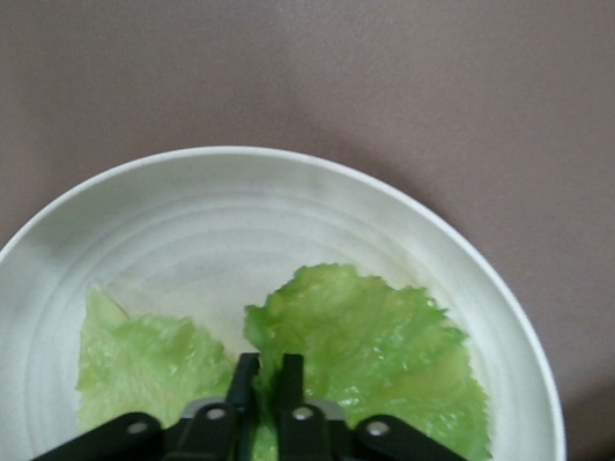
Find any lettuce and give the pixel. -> (370, 344)
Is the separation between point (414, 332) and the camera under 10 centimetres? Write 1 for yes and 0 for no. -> 0
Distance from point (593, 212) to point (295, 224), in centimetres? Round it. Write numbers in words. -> eleven centimetres
